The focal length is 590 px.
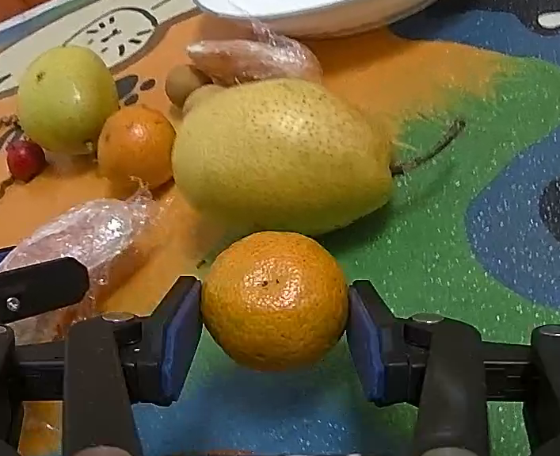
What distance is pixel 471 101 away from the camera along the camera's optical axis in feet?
0.79

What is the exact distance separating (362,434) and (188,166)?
111 mm

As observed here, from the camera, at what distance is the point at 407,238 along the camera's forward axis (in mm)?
209

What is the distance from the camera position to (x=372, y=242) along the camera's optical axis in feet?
0.70

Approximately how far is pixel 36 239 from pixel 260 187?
0.10m

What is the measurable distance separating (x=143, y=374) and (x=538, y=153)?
6.79 inches

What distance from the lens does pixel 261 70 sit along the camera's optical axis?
0.867 feet

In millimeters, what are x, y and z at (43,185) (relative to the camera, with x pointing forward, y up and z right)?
(335, 22, -142)

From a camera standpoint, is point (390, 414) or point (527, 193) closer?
point (390, 414)

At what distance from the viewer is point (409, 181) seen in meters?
0.23

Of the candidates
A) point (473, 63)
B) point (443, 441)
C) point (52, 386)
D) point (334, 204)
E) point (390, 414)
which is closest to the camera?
point (443, 441)

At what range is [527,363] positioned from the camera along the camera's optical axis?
0.09 meters

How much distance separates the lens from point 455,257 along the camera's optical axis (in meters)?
0.20

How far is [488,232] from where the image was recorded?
0.20m

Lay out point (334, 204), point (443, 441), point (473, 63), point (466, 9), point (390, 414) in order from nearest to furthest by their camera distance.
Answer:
point (443, 441) → point (390, 414) → point (334, 204) → point (473, 63) → point (466, 9)

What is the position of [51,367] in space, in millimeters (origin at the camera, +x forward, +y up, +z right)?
(93, -24, -38)

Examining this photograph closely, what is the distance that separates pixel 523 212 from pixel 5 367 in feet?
0.56

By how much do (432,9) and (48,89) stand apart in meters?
0.21

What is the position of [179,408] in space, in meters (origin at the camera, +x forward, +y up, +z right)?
(0.201, -0.065, -0.035)

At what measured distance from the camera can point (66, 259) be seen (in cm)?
21.3

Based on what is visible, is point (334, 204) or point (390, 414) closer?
point (390, 414)

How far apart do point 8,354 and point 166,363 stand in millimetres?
27

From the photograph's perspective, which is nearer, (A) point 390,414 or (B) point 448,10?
(A) point 390,414
